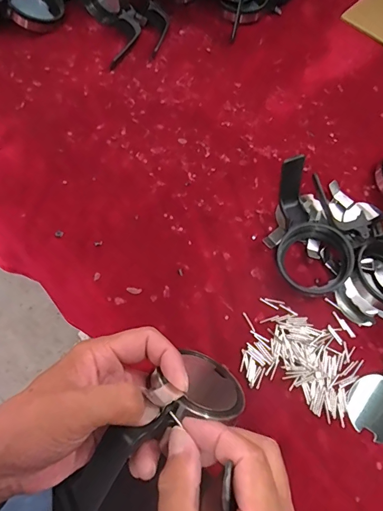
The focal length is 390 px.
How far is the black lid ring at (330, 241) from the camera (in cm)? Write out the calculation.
Opposite edges: (276, 258), (354, 258)
Real size ≈ 7.8 cm
Size in the image = 354 - 276 = 78 px
Distance from the camera = focal length * real size / size in the image = 390 * 7.8 / 78 = 39.0 cm
